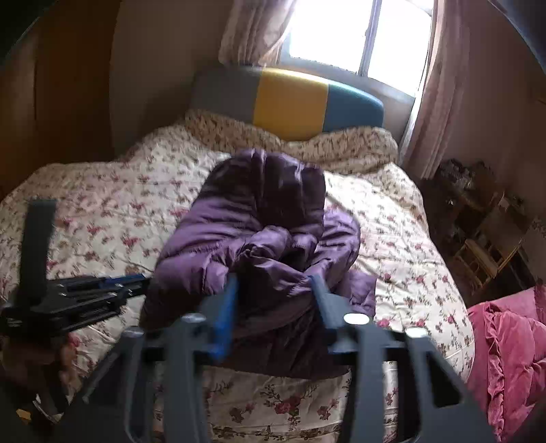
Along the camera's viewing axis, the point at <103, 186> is 16.8 inches out.
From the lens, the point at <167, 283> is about 6.2 inches away.
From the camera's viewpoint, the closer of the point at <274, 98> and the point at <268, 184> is the point at <268, 184>.
